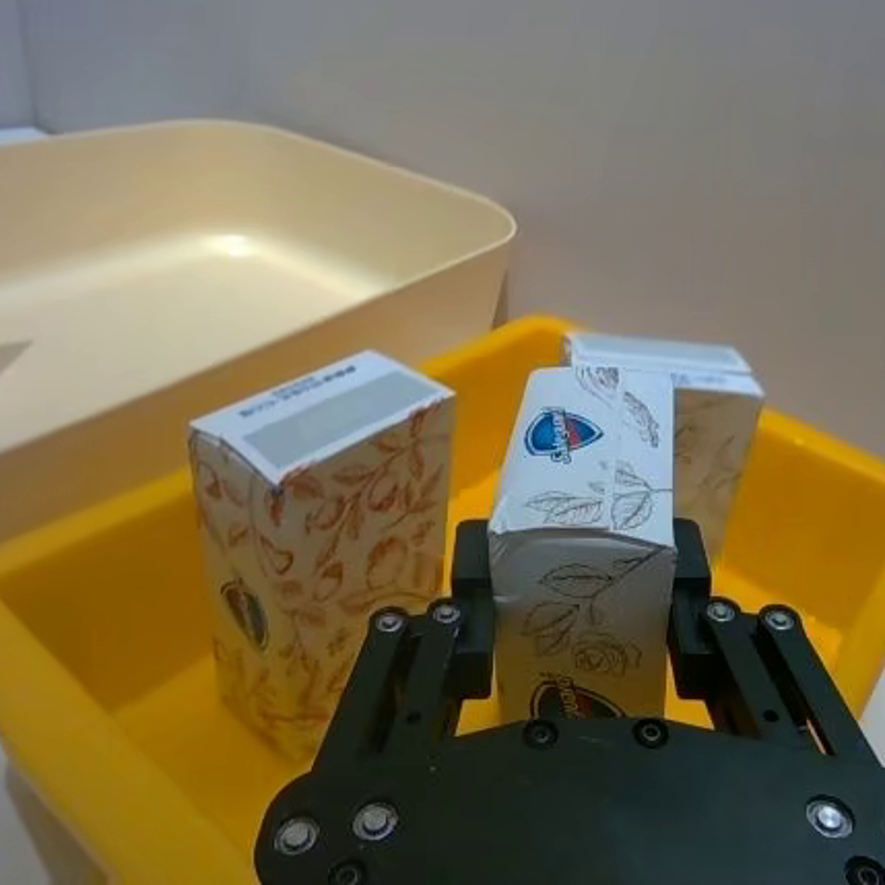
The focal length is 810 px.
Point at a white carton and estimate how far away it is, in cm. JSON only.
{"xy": [582, 555], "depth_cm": 15.0}
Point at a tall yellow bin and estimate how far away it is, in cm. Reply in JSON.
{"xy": [79, 626], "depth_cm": 20.8}
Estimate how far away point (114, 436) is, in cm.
23.8
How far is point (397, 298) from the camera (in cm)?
33.9
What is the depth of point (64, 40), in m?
0.654
